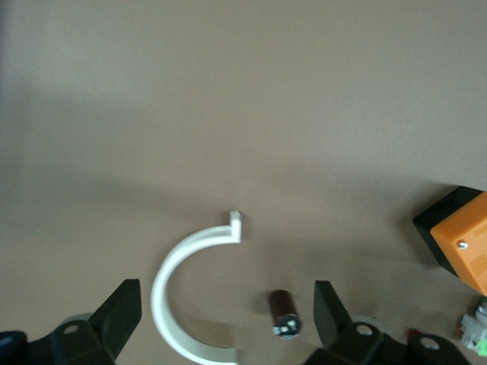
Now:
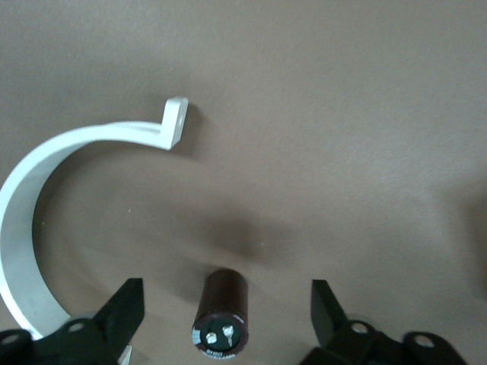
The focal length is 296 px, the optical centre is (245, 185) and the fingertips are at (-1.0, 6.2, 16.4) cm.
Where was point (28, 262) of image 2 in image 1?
[171, 319]
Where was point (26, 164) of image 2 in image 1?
[162, 272]
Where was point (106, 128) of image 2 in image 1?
[203, 240]
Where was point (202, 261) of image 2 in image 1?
[264, 290]
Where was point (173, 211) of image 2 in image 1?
[241, 268]
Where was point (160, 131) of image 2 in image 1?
[231, 234]
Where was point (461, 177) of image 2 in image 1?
[391, 210]
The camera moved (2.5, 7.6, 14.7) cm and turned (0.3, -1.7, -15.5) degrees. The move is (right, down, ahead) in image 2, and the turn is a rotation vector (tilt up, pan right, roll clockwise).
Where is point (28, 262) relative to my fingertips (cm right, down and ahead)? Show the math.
Match in image 1: (171, 319)
Lens distortion: small
Corrected for the turn = (171, 319) rotated by (-0.3, 1.7, 15.5) degrees = (147, 296)
Disparity in x = 147 - 28 = 119 px
Pixels from centre = 147 - 245 = -98 px
Depth = (focal length * move right - pixels from centre * move ahead) / disparity = (296 * 2.5 - (-98) * 14.7) / 119 = (740 - (-1440.6)) / 119 = 2180.6 / 119 = 18.3 cm
Right of the camera: about -13.6 cm
Down from the camera: about 4.8 cm
From the fingertips = (right, down, depth) - fingertips = (-13.6, 4.8, 18.3) - (-1.0, 6.2, 16.4) = (-12.6, -1.4, 1.9) cm
Between the fingers? no
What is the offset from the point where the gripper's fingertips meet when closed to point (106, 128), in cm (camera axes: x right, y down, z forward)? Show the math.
Match in image 1: (203, 240)
Lens distortion: small
Corrected for the turn = (203, 240) rotated by (-0.3, 1.7, 15.5) degrees = (198, 229)
Disparity in y = 229 - 128 = 101 px
Pixels from centre = 229 - 185 = 44 px
Depth = (focal length * move down - pixels from centre * move ahead) / disparity = (296 * 7.6 - 44 * 14.7) / 101 = (2249.6 - 646.8) / 101 = 1602.8 / 101 = 15.9 cm
Right of the camera = (x - centre x) * depth / focal length = (106 - 245) * 15.9 / 296 = -7.5 cm
Down from the camera = (y - centre y) * depth / focal length = (128 - 185) * 15.9 / 296 = -3.1 cm
From the fingertips = (right, down, depth) - fingertips = (-7.5, -3.1, 15.9) - (-1.0, 6.2, 16.4) = (-6.5, -9.3, -0.5) cm
Between the fingers? no
